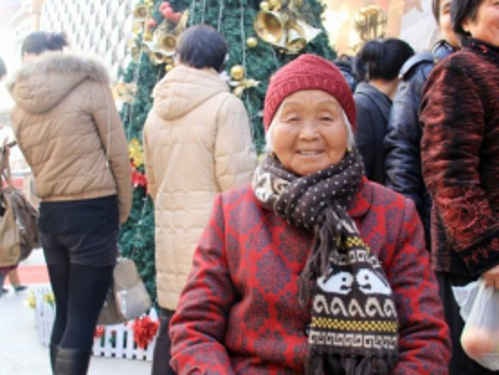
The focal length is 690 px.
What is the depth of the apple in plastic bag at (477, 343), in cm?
222.9
